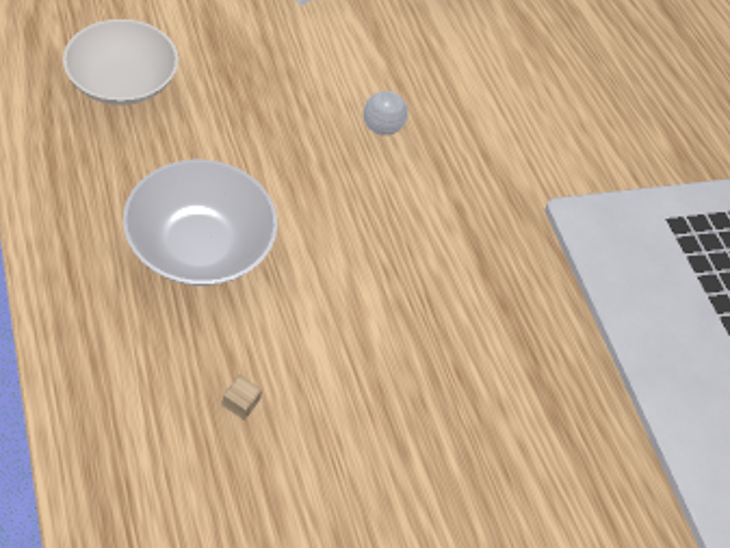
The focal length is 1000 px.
Comparing the ball at pixel (386, 113) with the point at (66, 473), the nearer to the camera is the point at (66, 473).
The Euclidean distance from the bowl at pixel (200, 222) to the ball at pixel (386, 113) measures 187 millimetres.
Along the camera's viewing axis, the bowl at pixel (200, 222) is 796 millimetres out.
In this image, the depth of the point at (611, 209) is roughly 867 millimetres.
In camera coordinates, the point at (711, 150) has a depth of 942 millimetres.
